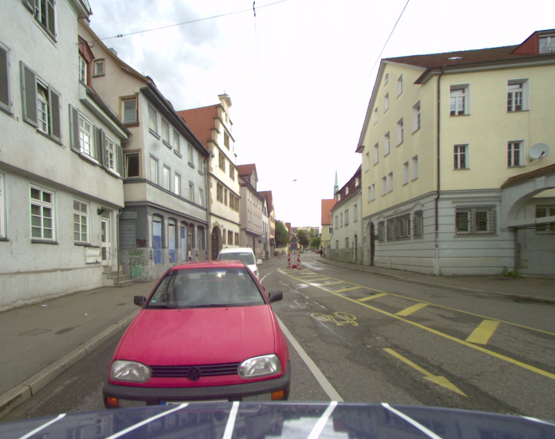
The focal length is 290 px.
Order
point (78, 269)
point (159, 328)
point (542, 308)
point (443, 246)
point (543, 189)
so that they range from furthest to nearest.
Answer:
point (443, 246) > point (543, 189) > point (78, 269) > point (542, 308) > point (159, 328)

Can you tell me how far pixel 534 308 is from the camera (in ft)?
26.6

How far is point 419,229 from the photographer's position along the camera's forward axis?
18383mm

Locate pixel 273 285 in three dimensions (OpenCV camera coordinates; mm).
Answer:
(-227, 2682, 11484)

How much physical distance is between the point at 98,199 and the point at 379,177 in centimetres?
1575

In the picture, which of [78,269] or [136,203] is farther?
[136,203]

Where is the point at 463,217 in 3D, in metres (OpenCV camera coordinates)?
(10.21, 0.07, 18.15)

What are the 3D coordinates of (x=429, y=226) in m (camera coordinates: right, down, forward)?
(8.52, 0.54, 18.24)

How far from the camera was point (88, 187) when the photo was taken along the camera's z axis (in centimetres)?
1019

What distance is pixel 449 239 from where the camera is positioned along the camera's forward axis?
59.5 feet

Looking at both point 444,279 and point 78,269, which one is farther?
point 444,279

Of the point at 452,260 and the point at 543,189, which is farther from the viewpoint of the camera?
the point at 452,260

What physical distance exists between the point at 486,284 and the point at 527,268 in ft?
9.87

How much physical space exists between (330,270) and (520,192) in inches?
359

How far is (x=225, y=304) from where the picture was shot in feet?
12.4

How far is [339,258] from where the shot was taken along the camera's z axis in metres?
27.8

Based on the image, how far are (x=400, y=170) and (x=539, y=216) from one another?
654 cm

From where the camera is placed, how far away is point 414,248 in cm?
1798

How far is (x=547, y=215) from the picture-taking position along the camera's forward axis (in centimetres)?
1291

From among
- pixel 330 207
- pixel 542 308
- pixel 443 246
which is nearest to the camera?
pixel 542 308

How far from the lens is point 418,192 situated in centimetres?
1817

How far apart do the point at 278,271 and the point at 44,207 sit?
1267cm

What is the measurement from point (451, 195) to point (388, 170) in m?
3.75
